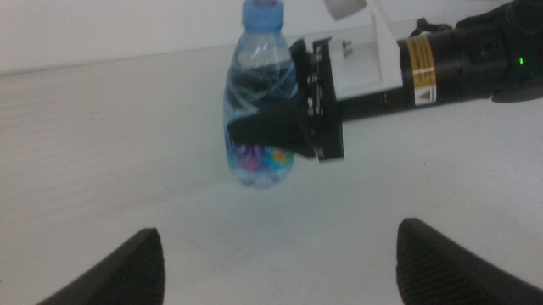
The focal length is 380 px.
how far from the bottle are the gripper tips right now
[centimetres] Tell me briefly.
17.6 centimeters, roughly.
